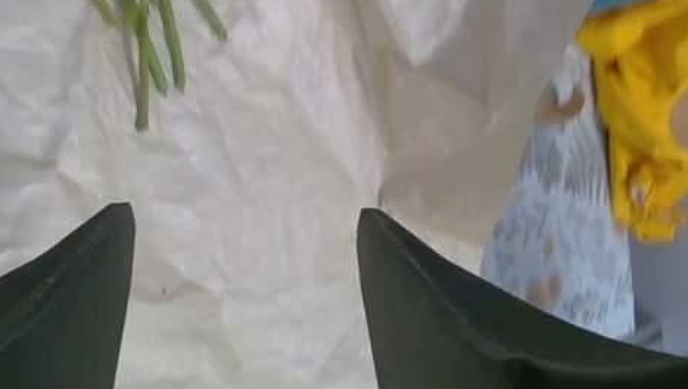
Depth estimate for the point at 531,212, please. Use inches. 23 inches
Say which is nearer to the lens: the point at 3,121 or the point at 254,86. The point at 3,121
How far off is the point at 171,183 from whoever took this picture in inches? 12 inches
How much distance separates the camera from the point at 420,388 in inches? 4 inches
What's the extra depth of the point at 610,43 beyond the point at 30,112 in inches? 17 inches
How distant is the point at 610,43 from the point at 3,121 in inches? 24 inches
